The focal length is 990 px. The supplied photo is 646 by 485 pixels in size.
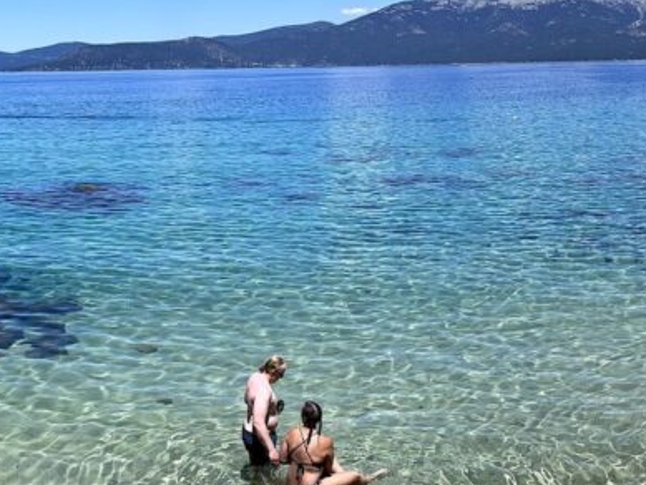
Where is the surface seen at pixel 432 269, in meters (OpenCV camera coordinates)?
(2.96, 0.72, 26.21)

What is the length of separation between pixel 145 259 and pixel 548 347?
13967mm

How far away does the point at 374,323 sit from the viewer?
21.7 metres

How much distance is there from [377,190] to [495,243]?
13968mm

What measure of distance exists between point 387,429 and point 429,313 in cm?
641

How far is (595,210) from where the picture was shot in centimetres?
3398

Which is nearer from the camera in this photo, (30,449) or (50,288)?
(30,449)

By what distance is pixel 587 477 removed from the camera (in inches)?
533

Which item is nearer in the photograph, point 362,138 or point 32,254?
point 32,254

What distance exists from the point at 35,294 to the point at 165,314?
13.9 ft

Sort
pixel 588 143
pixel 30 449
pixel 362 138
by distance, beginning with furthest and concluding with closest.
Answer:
pixel 362 138 → pixel 588 143 → pixel 30 449

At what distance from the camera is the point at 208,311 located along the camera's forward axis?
23503 mm

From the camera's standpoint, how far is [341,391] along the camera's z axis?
18.0 m

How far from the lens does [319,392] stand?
18.0 meters

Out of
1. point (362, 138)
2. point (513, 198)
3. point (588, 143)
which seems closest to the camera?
point (513, 198)

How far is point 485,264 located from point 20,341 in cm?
1116

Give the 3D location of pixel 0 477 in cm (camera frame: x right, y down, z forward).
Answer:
(-427, 320, 1549)

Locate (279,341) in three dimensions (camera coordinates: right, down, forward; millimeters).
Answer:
(-723, 1960, 20936)

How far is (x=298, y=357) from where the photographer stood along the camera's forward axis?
19.9 m

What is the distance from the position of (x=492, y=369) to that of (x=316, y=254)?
11.5 meters

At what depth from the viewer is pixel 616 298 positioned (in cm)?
2203

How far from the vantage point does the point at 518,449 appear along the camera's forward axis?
577 inches

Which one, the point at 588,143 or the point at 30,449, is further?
the point at 588,143
